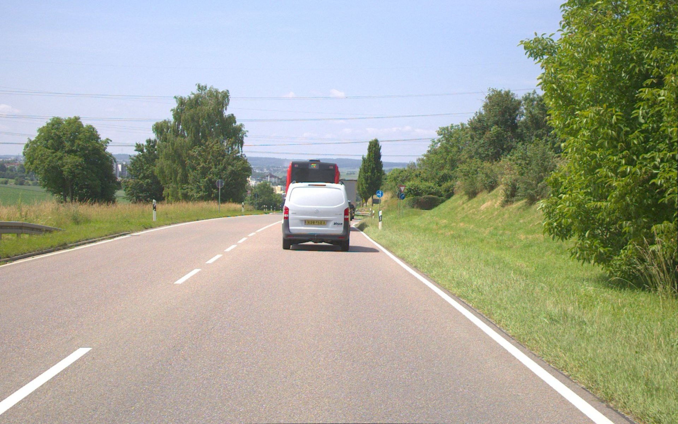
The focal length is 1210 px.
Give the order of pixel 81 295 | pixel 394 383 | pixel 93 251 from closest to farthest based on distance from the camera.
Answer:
pixel 394 383 < pixel 81 295 < pixel 93 251

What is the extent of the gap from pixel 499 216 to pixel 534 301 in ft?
130

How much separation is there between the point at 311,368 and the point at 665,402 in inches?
131

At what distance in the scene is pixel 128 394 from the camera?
911cm

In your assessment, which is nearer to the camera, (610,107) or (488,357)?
(488,357)

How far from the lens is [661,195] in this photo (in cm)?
1903

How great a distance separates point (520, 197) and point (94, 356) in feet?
148

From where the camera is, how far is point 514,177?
54.9 meters

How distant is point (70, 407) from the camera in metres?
8.54

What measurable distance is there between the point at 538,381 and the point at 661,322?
414cm

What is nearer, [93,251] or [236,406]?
[236,406]

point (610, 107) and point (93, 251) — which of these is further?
point (93, 251)

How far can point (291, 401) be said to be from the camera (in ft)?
29.2

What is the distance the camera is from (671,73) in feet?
60.4

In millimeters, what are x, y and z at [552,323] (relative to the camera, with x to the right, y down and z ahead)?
(2297, 1228, 12883)

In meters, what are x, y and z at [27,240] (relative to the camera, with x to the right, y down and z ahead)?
(-7.41, 0.78, 28.94)

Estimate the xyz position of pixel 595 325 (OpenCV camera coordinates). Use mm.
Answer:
(2632, 1184, 12291)

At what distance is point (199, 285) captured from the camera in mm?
19277

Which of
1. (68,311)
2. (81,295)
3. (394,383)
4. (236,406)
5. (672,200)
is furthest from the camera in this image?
(672,200)

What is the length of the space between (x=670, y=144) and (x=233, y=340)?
9.23 metres

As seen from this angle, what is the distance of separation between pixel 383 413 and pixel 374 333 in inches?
190

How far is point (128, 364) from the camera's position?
10.6 m

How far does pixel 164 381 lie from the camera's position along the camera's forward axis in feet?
32.0
